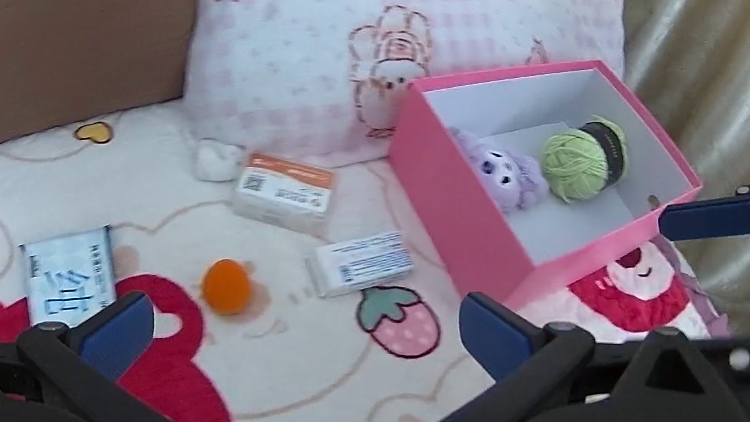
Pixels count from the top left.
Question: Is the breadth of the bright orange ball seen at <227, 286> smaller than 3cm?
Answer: Nope.

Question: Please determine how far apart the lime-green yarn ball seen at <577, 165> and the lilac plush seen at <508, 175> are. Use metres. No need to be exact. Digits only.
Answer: 0.08

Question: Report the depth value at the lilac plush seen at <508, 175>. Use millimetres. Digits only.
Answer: 462

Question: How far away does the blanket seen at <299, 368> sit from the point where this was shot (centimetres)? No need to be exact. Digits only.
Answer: 36

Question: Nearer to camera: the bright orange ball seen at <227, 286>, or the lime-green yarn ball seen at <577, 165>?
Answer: bright orange ball

